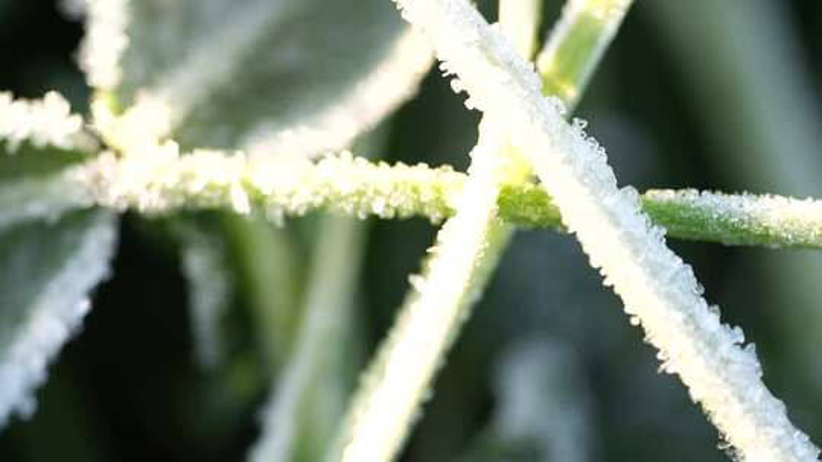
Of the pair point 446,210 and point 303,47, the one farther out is point 303,47.
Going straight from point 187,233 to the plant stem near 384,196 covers 2.8 cm.
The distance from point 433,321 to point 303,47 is 3.8 cm.
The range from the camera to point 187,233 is 13.4 cm.
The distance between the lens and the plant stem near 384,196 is 10.8 cm.
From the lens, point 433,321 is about 10.3 cm away.
